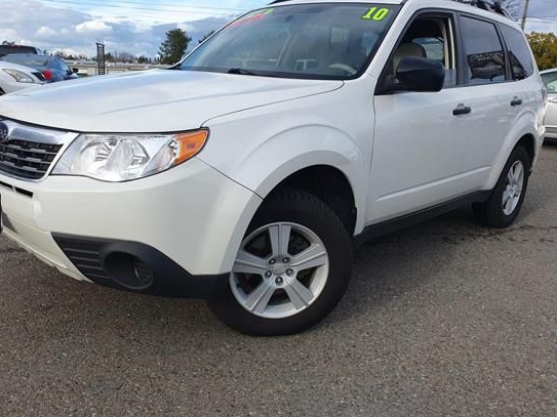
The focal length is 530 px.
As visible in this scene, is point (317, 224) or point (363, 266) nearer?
point (317, 224)

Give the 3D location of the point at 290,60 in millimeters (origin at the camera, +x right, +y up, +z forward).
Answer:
(72, 872, 3146)

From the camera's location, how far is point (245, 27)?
12.2 ft

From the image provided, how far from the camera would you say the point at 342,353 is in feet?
8.36

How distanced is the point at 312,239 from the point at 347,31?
4.47 feet

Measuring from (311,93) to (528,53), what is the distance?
321cm

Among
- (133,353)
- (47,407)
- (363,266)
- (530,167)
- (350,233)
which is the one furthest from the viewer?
(530,167)

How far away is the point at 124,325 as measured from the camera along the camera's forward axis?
2.67 m

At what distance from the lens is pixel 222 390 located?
7.31 feet

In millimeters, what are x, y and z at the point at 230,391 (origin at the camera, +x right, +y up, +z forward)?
(-202, -769, 2224)

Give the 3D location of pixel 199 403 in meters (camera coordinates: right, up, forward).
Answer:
(-0.32, -0.79, 2.14)

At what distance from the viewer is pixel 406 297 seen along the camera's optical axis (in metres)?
3.21

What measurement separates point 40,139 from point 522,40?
4.31 m

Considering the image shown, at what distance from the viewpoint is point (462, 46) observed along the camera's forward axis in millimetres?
3739

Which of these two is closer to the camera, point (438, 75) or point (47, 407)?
point (47, 407)

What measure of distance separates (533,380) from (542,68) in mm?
33842

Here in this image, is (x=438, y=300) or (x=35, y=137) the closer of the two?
(x=35, y=137)

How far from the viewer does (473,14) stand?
3965 mm

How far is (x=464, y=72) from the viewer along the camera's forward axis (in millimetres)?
3733

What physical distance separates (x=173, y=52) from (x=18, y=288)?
2018 inches

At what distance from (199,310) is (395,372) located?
106 cm

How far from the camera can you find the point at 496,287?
3.45 meters

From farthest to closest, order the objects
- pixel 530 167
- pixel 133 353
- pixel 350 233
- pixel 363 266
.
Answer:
pixel 530 167 > pixel 363 266 > pixel 350 233 > pixel 133 353
